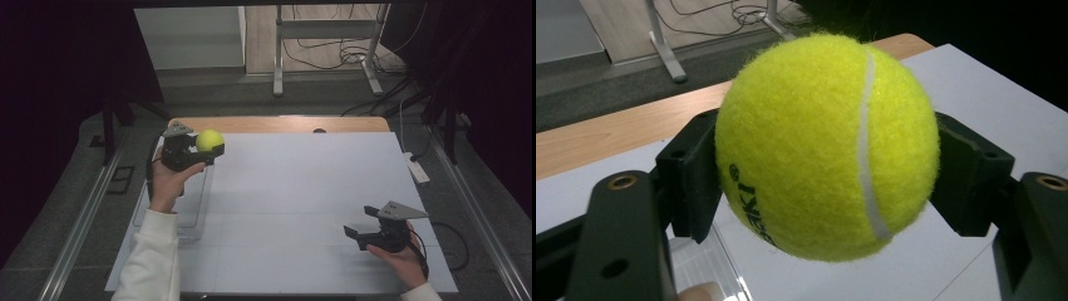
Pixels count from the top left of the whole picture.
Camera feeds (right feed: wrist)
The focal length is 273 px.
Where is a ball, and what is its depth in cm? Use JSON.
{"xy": [825, 144], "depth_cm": 5.0}
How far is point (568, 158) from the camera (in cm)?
32.6
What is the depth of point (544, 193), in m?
0.27
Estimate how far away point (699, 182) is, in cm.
7.7
